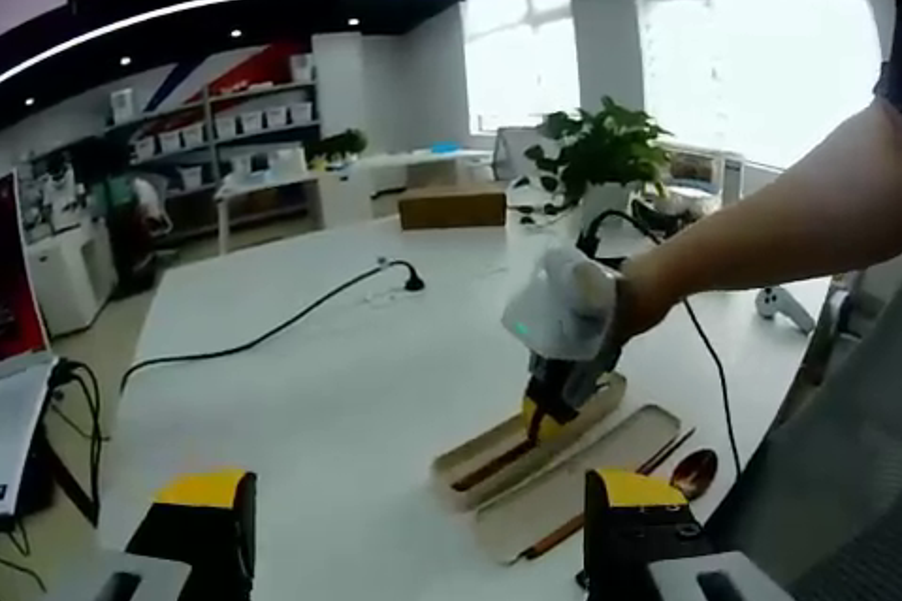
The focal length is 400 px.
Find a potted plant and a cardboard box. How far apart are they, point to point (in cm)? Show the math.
Potted plant: at (609, 151), depth ≈ 96.2 cm
Cardboard box: at (458, 204), depth ≈ 109.2 cm
Gap in the image plane ≈ 43.1 cm
Depth gap = 109.2 − 96.2 = 13.0 cm
Straight-line distance = √(gap in the image plane² + depth gap²) = √(43.1² + 13.0²) = 45.0 cm
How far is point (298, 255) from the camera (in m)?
1.01
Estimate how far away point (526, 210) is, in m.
1.04
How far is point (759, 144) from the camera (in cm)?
173.7
